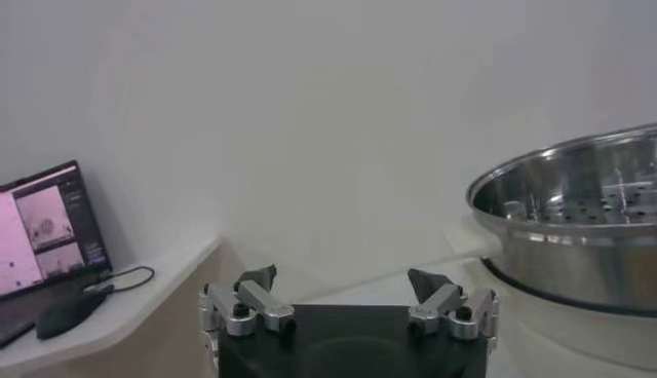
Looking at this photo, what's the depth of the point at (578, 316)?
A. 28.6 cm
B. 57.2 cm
A
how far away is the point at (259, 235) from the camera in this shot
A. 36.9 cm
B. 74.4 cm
B
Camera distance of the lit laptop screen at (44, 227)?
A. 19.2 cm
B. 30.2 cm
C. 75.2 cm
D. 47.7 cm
C
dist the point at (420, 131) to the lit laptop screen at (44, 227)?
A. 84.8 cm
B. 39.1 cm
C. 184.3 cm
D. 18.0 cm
A
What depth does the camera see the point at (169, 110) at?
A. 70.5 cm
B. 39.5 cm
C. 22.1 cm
A
